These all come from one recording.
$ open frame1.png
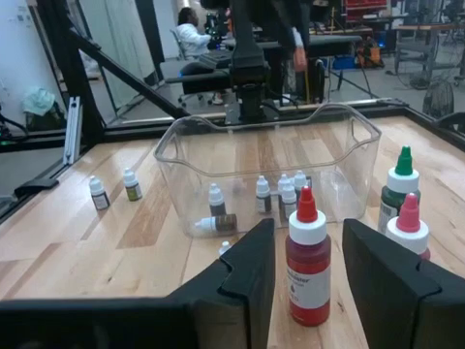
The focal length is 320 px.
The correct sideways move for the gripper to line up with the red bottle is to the right.
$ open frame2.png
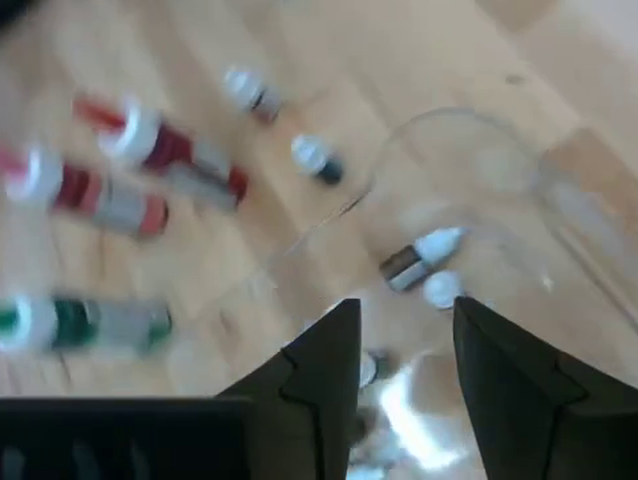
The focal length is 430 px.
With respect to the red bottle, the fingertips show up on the right side of the frame.
